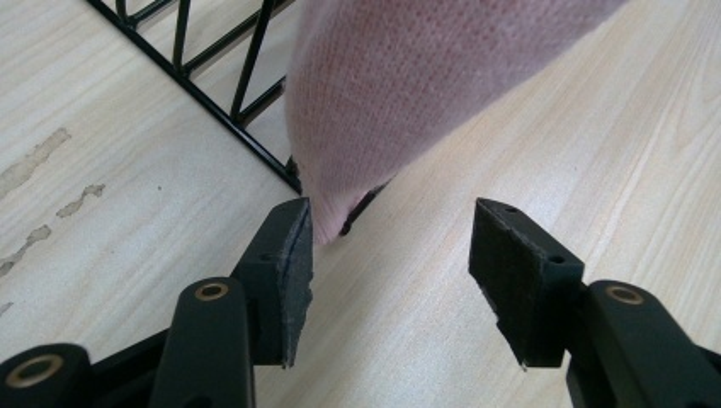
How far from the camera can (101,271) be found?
13.5cm

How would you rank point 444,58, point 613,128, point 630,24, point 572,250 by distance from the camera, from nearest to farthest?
1. point 444,58
2. point 572,250
3. point 613,128
4. point 630,24

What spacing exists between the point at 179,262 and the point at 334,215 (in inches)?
2.84

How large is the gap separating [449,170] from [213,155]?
0.105 meters

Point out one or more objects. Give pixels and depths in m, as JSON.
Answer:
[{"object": "pink cloth", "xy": [408, 94], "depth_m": 0.071}]

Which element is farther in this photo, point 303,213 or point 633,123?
point 633,123

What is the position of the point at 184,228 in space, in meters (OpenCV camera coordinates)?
(-0.069, 0.010, 0.144)

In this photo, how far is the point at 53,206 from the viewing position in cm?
13.8

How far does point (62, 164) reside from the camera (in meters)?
0.142

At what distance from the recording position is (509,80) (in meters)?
0.067

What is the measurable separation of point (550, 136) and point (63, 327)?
0.224m

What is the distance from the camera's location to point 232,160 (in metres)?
0.154

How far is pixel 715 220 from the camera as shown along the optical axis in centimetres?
19.2

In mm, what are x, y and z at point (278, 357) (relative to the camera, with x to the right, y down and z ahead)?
(-16, 31, 74)

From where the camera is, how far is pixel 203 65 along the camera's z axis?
6.39 inches

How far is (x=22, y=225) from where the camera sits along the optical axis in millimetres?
135

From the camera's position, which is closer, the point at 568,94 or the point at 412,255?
the point at 412,255

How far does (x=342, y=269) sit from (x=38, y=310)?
0.360 ft
